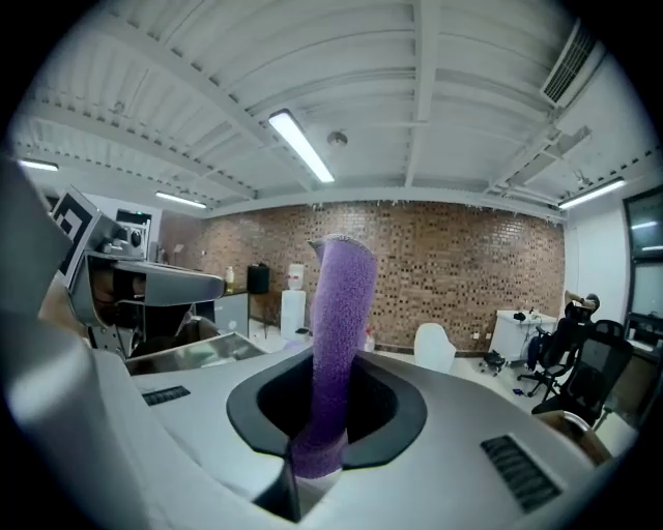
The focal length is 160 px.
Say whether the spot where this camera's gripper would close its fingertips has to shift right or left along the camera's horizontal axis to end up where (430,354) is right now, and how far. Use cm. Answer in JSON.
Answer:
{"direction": "right", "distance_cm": 160.2}

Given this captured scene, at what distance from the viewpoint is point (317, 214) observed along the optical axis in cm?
331.2

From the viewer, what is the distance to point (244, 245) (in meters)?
4.101

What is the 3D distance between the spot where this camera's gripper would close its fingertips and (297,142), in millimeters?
2070

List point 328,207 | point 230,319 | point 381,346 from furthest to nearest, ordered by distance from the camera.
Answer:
point 328,207 → point 381,346 → point 230,319

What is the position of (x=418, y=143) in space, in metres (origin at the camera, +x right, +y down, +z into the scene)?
(1.170, -1.582, 1.518)

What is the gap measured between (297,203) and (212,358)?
11.563 feet

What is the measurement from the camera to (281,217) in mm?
3658

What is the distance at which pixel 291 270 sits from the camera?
10.194 ft

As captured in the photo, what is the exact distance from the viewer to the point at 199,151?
6.713ft

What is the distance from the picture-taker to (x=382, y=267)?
2810 mm

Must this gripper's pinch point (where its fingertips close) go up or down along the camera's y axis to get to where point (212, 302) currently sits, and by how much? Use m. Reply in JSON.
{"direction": "down", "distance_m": 0.287}

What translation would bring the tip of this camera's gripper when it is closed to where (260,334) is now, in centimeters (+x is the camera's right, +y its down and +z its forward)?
(-144.9, 145.3, 303.0)

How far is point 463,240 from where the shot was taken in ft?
7.445

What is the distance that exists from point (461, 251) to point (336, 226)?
245.6cm

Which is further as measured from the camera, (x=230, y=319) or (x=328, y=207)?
(x=328, y=207)

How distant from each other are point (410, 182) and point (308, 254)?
250.6 cm

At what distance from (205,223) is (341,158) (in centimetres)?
550.7

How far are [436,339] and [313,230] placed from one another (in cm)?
311.6

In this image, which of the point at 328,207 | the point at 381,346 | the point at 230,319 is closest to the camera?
the point at 230,319

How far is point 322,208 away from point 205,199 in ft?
14.150

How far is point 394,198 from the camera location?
8.835 feet

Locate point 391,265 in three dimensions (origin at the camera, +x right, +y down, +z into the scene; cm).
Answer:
(119.1, -2.3, 275.5)

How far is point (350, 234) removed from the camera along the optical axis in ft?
9.957

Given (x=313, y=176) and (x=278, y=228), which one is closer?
(x=313, y=176)

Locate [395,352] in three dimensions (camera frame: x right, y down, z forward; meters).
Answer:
(1.352, 1.691, 2.702)

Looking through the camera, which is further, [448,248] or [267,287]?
[267,287]
